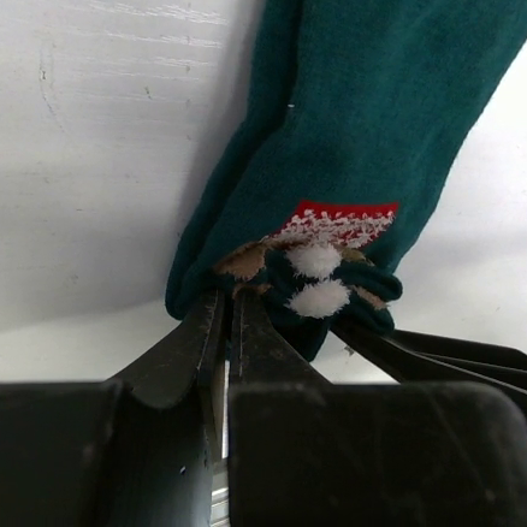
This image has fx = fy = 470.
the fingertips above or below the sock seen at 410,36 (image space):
below
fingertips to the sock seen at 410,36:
8.9cm
